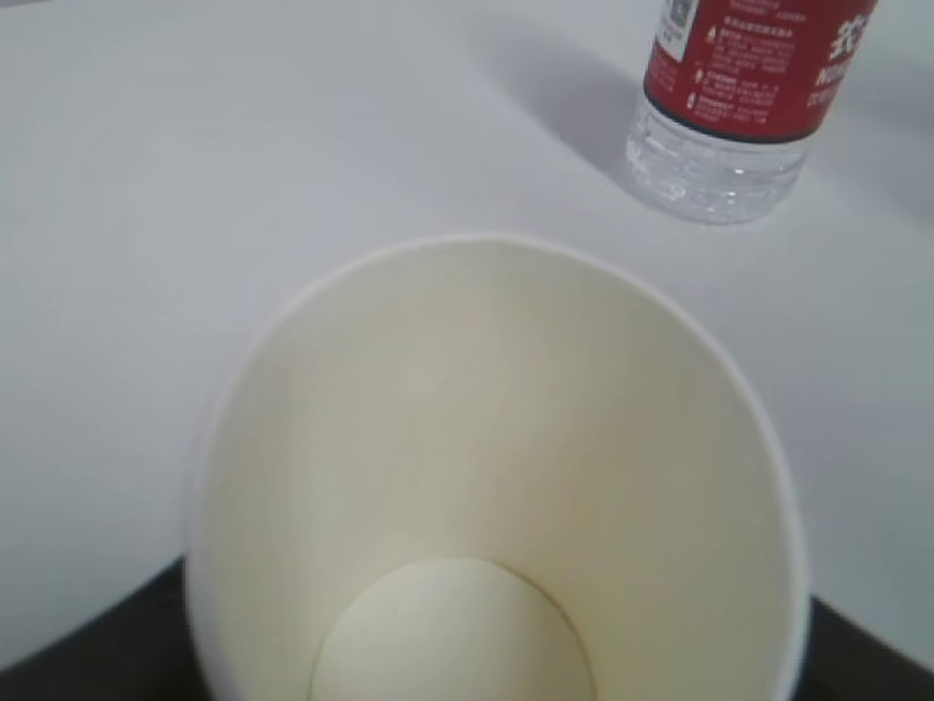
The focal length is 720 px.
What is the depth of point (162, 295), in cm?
20.0
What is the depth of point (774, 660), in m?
0.07
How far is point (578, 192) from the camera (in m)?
0.25
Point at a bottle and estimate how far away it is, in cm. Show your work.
Position in the image: (745, 73)
Edges: (647, 72), (822, 120)
Size in the image = √((822 − 647)² + (120 − 72)²) = 181 px
Physical size ≈ 5.4 cm
Depth = focal length × physical size / size in the image = 720 × 5.4 / 181 = 21.5 cm
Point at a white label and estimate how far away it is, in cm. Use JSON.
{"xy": [673, 28], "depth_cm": 21.8}
